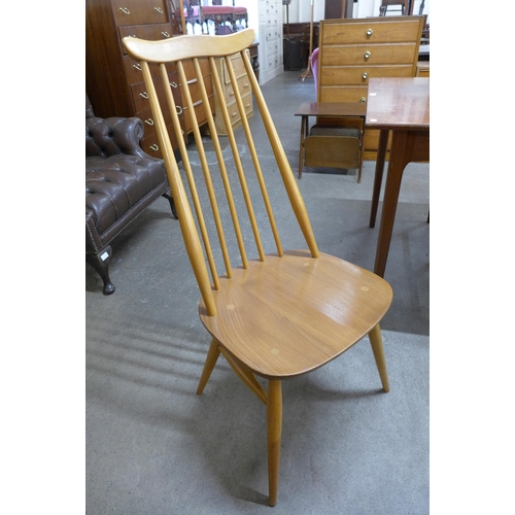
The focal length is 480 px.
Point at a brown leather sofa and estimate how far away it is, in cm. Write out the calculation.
Location: (116, 183)
Endpoints: (106, 293), (123, 117)
Size in pixels = √((123 - 106)² + (293 - 117)²) = 177 px
Physical size ≈ 69.4 cm
Depth = focal length · physical size / size in pixels = 480 · 69.4 / 177 = 188.2 cm
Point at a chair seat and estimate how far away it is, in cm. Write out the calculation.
Location: (296, 312)
Endpoints: (207, 329), (390, 294)
Size in pixels = √((390 - 207)² + (329 - 294)²) = 186 px
Physical size ≈ 42.1 cm
Depth = focal length · physical size / size in pixels = 480 · 42.1 / 186 = 108.6 cm
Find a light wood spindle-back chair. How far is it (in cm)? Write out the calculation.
Location: (264, 288)
Endpoints: (177, 37), (276, 499)
Size in pixels = √((276 - 177)² + (499 - 37)²) = 472 px
Physical size ≈ 106.7 cm
Depth = focal length · physical size / size in pixels = 480 · 106.7 / 472 = 108.5 cm
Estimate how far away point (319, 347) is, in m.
1.001
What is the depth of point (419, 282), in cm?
169.1
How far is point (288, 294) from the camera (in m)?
1.128
